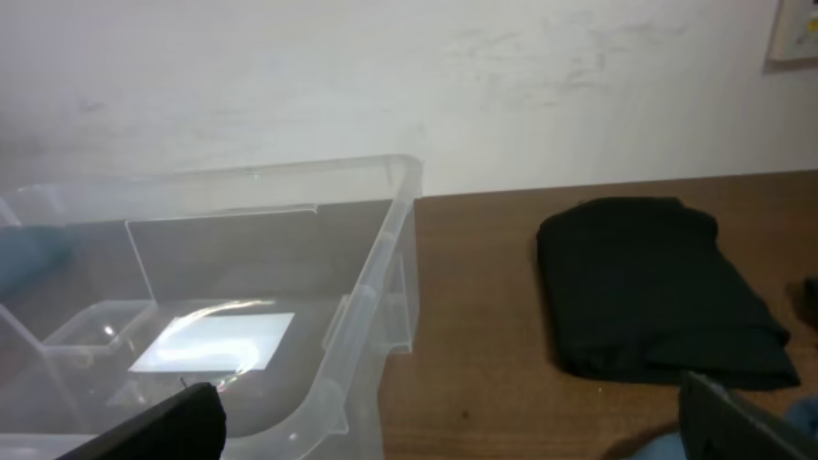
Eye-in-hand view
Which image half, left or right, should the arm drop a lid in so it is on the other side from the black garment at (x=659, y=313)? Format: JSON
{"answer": "left"}
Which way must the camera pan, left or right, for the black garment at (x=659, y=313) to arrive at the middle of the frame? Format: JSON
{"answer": "right"}
